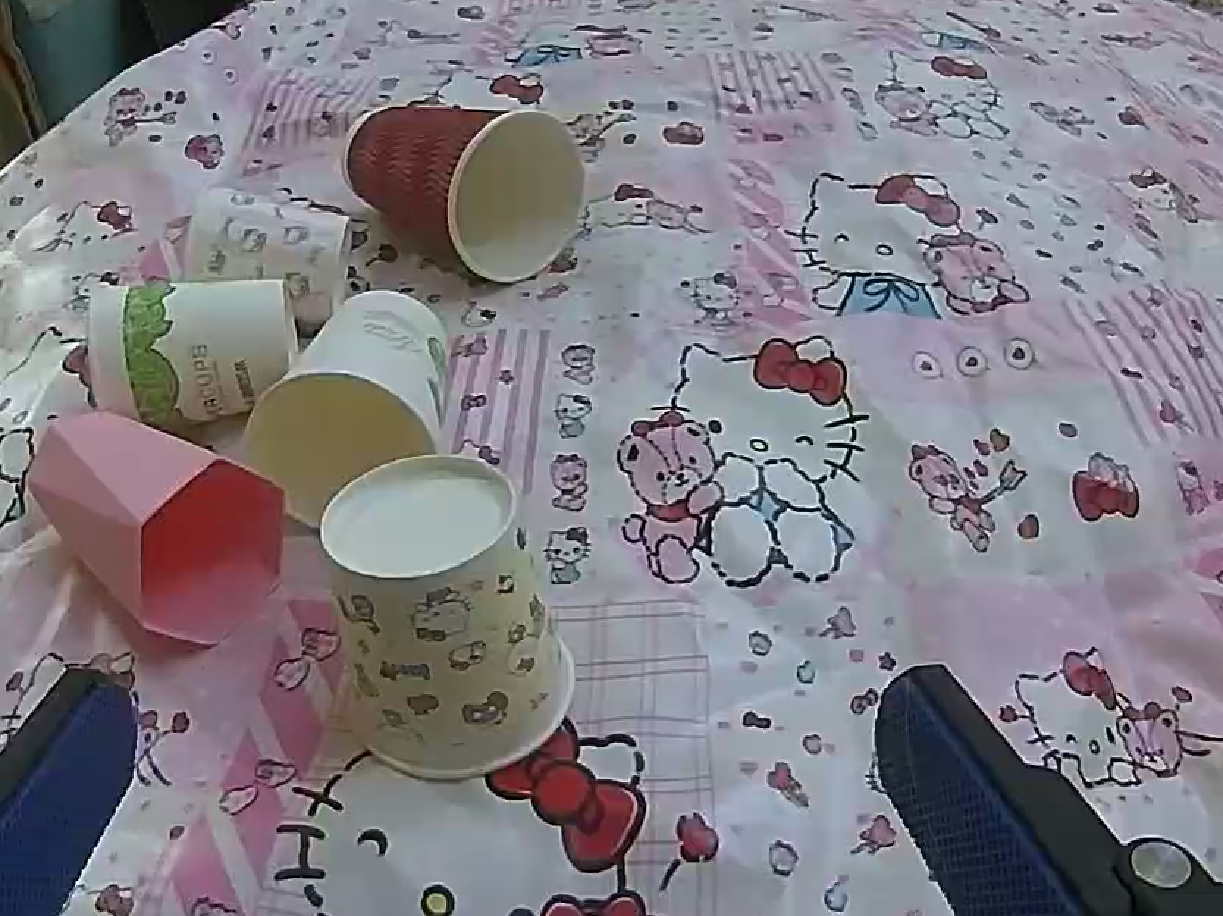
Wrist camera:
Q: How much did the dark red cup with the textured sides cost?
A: The photo doesn't show its price, so I can't tell.
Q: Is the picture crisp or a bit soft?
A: It's a bit soft and grainy, with fine details looking smeared.
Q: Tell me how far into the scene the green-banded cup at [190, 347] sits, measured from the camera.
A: 349 millimeters.
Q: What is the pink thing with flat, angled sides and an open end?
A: A faceted pink cup or container
